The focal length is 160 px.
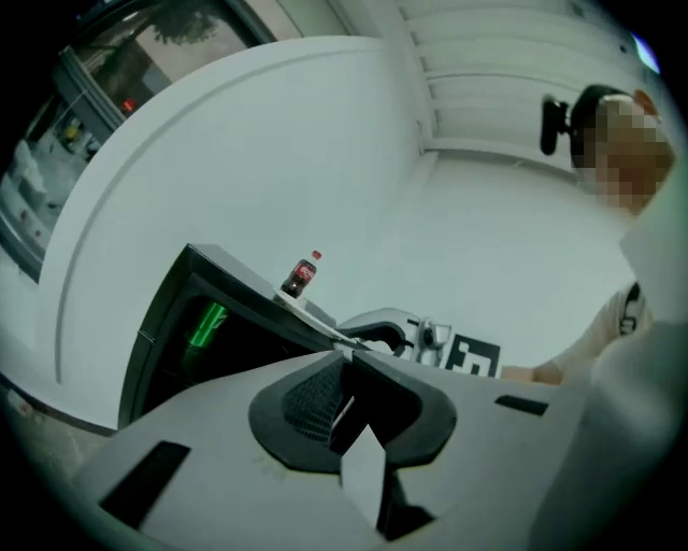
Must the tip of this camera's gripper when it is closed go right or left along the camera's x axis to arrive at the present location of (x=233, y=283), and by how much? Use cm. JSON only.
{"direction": "left", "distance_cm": 12.9}

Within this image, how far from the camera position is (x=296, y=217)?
569 millimetres

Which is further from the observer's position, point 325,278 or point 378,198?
point 378,198

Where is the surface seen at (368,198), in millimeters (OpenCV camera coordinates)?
(111, -409, 828)

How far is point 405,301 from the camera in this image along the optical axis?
0.723 metres

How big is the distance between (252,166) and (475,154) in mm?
1723

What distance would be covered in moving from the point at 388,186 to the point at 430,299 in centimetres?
72.0

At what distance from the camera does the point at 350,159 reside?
2.205 feet

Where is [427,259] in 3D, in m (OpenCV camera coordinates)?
(0.405, -0.073, 0.778)

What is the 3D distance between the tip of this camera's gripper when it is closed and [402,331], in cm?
10.0

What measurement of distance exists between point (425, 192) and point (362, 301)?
872 millimetres

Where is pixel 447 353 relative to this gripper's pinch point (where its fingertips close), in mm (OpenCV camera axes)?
(93, 27, 30)

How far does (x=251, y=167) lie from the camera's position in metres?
0.401

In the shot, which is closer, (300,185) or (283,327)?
(283,327)

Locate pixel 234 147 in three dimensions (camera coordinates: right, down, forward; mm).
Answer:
(-327, -367, 345)

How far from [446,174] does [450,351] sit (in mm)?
1370

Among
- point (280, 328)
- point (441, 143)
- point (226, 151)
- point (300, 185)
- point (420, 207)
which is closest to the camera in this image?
point (280, 328)

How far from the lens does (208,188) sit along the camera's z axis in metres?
0.338

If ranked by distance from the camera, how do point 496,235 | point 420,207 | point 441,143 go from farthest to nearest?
point 441,143, point 420,207, point 496,235

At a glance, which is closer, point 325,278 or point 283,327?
point 283,327

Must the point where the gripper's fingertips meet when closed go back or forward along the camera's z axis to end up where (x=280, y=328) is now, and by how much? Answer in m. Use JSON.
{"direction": "forward", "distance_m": 0.082}

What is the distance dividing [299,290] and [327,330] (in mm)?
279

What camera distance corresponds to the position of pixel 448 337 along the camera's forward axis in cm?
15.2

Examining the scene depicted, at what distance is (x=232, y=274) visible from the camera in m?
0.156

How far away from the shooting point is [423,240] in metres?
0.836

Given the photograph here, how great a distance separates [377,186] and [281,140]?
58.8cm

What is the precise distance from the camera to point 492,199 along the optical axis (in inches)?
30.78
